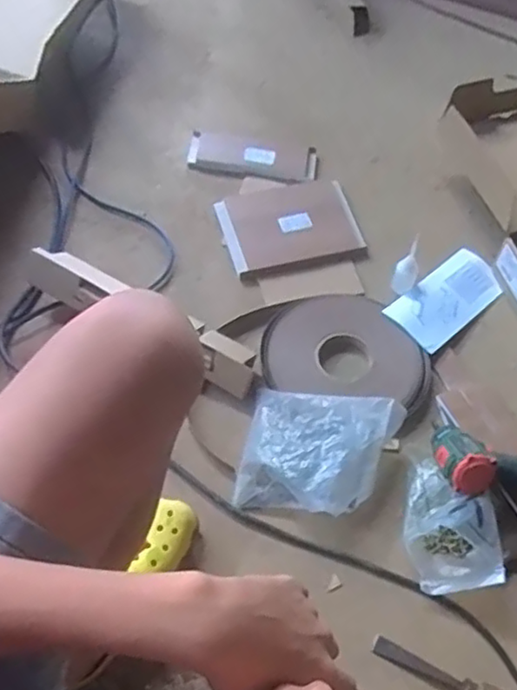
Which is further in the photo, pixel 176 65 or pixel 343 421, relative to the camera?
pixel 176 65

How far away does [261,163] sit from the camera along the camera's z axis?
3.935 ft

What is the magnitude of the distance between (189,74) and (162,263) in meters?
0.415

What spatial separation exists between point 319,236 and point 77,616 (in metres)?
0.847

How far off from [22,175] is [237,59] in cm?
45.4

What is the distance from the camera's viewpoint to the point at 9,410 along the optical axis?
437 mm

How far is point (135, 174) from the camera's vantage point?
1205 mm

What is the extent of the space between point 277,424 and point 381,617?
0.930ft

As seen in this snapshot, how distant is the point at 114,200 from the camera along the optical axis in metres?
1.178

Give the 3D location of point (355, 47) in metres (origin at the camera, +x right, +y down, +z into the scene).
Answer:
(0.189, -0.548, 1.358)

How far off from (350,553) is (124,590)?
544 mm

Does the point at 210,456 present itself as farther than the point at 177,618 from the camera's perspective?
Yes

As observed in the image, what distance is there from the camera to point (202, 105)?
126.9 centimetres

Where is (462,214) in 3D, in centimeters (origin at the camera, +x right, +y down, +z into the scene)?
(34.6, -21.4, 116.0)

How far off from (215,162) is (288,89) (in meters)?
0.204

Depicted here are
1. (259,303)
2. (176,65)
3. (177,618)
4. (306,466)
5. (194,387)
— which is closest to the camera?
(177,618)

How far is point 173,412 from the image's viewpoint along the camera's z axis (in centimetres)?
43.6

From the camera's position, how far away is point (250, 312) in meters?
1.039

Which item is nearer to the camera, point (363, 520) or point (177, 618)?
point (177, 618)

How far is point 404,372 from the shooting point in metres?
0.982

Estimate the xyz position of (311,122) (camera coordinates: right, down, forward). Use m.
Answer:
(0.096, -0.373, 1.232)

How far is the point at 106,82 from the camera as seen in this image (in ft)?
4.316

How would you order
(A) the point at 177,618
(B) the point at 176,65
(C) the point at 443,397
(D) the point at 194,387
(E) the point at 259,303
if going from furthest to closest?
1. (B) the point at 176,65
2. (E) the point at 259,303
3. (C) the point at 443,397
4. (D) the point at 194,387
5. (A) the point at 177,618
